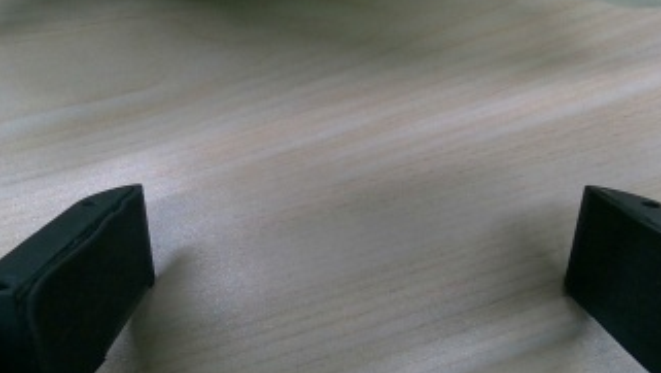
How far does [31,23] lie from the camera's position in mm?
134

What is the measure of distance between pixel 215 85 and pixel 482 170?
0.245ft

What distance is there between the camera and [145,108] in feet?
0.394

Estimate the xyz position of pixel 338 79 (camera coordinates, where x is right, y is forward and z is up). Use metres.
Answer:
(0.002, 0.124, 0.030)

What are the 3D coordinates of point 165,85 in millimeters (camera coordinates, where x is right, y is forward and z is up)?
(-46, 123, 28)

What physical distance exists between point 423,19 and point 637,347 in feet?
0.326

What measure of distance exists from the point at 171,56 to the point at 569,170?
11.2cm

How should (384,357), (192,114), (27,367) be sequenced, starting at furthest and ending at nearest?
(192,114)
(384,357)
(27,367)

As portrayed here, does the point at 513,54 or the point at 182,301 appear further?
the point at 513,54

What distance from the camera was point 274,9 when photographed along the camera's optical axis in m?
0.136

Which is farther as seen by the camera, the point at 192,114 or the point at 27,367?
the point at 192,114

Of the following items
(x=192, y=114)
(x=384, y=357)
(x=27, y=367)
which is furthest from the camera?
(x=192, y=114)

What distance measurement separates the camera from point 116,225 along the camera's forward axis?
0.249 feet

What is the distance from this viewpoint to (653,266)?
0.234 feet

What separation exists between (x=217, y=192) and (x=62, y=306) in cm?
5.1

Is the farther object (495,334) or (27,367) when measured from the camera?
(495,334)

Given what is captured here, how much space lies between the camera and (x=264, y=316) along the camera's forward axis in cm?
9.7

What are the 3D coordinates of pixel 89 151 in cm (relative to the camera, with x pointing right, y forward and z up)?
(-6.3, 11.4, 0.9)

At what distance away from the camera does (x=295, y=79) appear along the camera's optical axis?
124 millimetres

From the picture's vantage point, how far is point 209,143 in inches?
4.54

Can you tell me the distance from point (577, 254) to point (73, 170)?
0.118m

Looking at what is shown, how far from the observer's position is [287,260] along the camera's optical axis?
4.02 inches

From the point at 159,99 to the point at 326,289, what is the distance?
0.069 m
